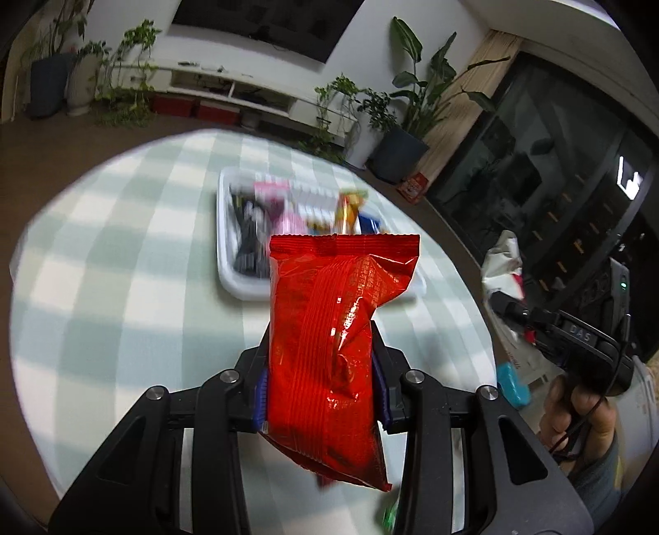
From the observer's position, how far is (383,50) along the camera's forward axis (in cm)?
161.9

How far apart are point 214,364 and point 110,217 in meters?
0.200

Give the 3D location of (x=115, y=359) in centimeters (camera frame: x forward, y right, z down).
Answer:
(13.2, -15.2, 7.0)

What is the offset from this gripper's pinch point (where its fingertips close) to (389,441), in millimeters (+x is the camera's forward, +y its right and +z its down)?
(53, 63, 127)

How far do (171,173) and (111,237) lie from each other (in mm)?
150

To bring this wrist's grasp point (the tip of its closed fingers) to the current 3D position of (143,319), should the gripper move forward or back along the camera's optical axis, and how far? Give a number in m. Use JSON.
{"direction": "forward", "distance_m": 0.035}

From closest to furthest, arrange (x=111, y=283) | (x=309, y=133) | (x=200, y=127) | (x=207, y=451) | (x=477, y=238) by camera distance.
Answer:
1. (x=207, y=451)
2. (x=111, y=283)
3. (x=200, y=127)
4. (x=309, y=133)
5. (x=477, y=238)

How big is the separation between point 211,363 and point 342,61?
2368mm

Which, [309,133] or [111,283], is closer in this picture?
[111,283]

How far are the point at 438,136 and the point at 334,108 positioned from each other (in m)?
1.152

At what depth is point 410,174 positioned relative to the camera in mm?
2351

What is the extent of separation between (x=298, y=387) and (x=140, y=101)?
6.756ft

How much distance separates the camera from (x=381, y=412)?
0.232ft

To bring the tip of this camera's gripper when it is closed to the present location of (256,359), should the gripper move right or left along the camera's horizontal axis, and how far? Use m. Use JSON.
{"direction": "left", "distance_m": 0.023}

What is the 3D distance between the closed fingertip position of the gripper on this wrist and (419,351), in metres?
0.209

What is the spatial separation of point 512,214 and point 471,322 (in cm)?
260.6

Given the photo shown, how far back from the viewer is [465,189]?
2546 millimetres

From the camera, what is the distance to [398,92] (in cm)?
189.7

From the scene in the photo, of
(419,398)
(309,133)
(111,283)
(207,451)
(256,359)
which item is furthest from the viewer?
(309,133)

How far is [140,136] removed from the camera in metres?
1.141

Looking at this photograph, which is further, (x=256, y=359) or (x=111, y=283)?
(x=111, y=283)

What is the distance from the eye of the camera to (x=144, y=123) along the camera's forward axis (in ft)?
4.089

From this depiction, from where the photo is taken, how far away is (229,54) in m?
1.411

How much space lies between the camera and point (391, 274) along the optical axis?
11.4cm

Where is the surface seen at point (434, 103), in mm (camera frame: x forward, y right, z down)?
(1836, 1050, -1488)

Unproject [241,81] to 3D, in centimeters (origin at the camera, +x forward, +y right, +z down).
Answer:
(144.0, -57.8, -133.4)

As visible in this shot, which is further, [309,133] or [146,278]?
[309,133]
